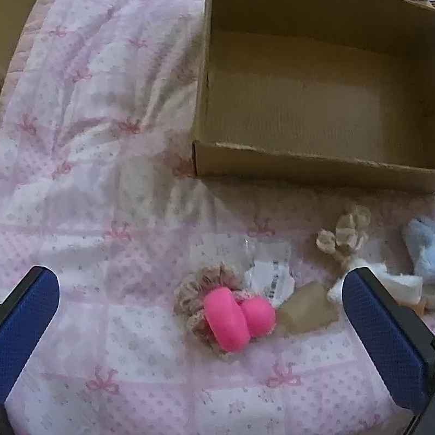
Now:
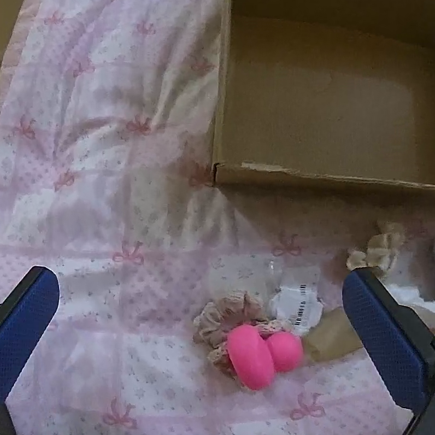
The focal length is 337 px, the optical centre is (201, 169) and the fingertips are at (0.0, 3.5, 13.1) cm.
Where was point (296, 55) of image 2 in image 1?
[271, 63]
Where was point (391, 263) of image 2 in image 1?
[358, 242]
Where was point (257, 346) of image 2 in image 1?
[231, 309]
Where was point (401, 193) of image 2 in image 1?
[369, 185]
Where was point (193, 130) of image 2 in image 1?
[177, 128]
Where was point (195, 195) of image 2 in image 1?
[178, 183]
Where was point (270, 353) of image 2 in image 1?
[245, 318]
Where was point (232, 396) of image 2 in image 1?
[210, 364]
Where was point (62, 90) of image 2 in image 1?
[62, 94]
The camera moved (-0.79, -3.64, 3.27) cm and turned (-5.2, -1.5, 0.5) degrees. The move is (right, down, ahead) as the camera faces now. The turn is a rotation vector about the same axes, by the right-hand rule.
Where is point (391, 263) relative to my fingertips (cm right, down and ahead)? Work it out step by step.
Match in image 1: (358, 242)
Lens distortion: too large to triangulate
Estimated depth ≈ 22.3 cm
Right of the camera ≈ 14.7 cm
Down from the camera ≈ 7.2 cm
From the fingertips = (right, down, depth) - fingertips = (14.7, 7.2, 22.3) - (0.0, 3.5, 13.1) = (14.7, 3.7, 9.2) cm
If I closed now, would that point be between the fingertips? no
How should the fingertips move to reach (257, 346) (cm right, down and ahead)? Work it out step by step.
Match in image 1: (231, 309)
Lens distortion: too large to triangulate
Estimated depth ≈ 17.8 cm
Right of the camera ≈ 3.3 cm
Down from the camera ≈ 10.5 cm
From the fingertips = (right, down, depth) - fingertips = (3.3, 10.5, 17.8) - (0.0, 3.5, 13.1) = (3.3, 7.0, 4.7) cm
If I closed now, would that point be between the fingertips? no
